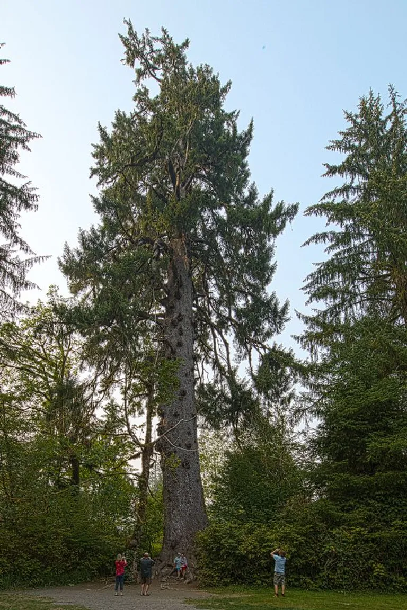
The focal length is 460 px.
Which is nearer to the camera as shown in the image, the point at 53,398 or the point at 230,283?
the point at 53,398

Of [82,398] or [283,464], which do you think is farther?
[283,464]

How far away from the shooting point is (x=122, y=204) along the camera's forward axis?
47.2 ft

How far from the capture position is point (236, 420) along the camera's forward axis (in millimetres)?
15586

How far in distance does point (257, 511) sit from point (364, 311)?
727 centimetres

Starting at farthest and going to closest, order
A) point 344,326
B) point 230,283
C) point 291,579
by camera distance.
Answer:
point 230,283 → point 344,326 → point 291,579

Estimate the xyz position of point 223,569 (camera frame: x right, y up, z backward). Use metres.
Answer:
(0.51, -6.65, -11.63)

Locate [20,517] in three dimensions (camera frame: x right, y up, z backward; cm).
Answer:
(-489, -569, -1241)

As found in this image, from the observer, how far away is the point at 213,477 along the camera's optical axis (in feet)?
55.7

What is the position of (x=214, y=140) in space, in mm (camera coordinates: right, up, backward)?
(397, 5755, -16141)

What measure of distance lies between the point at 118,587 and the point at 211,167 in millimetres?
13323

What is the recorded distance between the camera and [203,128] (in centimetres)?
1647

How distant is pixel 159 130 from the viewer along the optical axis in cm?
1446

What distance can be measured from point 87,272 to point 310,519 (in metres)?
9.03

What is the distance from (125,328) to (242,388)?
17.7 feet

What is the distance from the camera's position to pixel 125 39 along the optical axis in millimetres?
16609

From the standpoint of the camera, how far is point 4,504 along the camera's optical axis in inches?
452

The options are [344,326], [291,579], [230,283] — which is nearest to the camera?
[291,579]

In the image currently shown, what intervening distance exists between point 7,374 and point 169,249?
1026 centimetres

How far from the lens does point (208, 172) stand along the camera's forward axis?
16.5 meters

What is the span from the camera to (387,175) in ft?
42.6

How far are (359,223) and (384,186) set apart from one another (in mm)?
1234

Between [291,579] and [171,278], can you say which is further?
[171,278]
